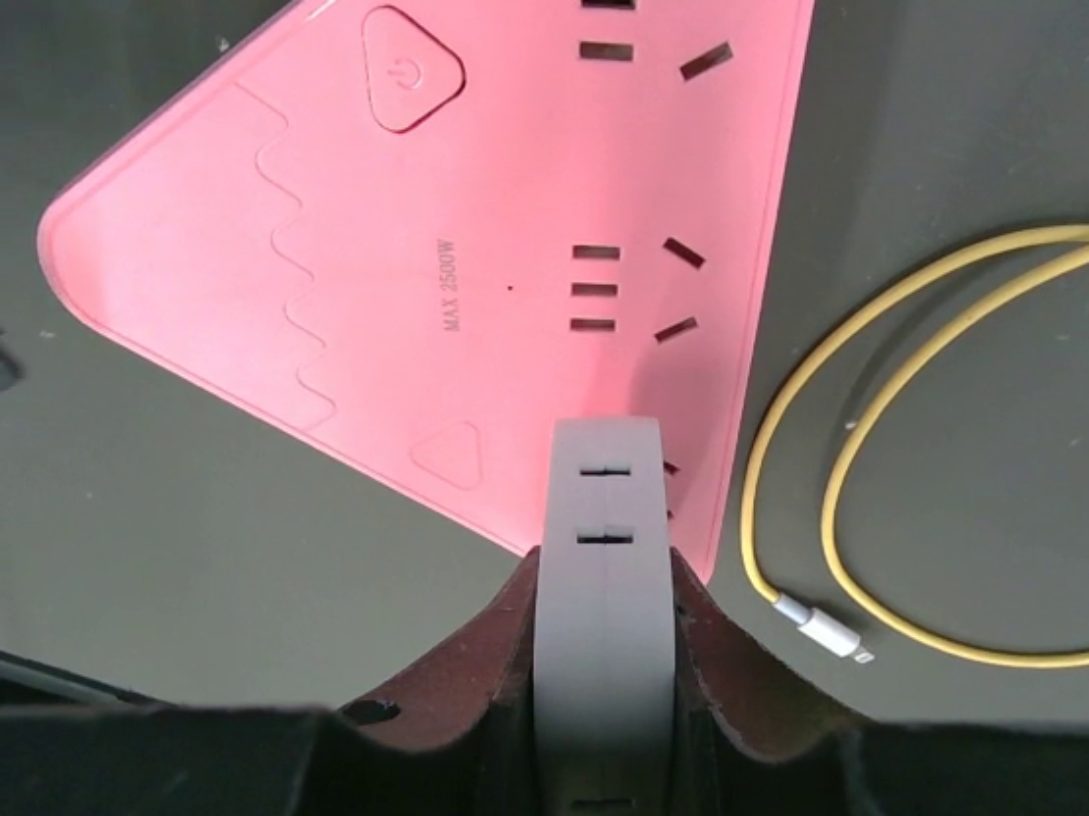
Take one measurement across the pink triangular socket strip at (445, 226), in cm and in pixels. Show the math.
Physical span ≈ 10.3 cm
Endpoints: (97, 166), (762, 281)
Span in the image = √((762 - 97)² + (281 - 166)²) = 675 px
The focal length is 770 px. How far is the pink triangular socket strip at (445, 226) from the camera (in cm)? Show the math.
Distance = focal length × physical span / span in the image = 770 × 10.3 / 675 = 11.7 cm
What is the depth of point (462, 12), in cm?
10.3
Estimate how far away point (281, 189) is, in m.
0.115
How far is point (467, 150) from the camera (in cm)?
11.3
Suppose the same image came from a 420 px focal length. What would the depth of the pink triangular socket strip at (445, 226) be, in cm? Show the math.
Distance = focal length × physical span / span in the image = 420 × 10.3 / 675 = 6.4 cm
